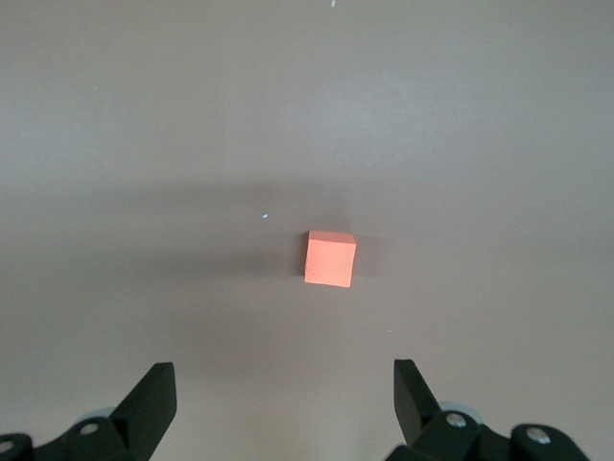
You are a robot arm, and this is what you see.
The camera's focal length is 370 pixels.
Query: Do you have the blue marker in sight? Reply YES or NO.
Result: NO
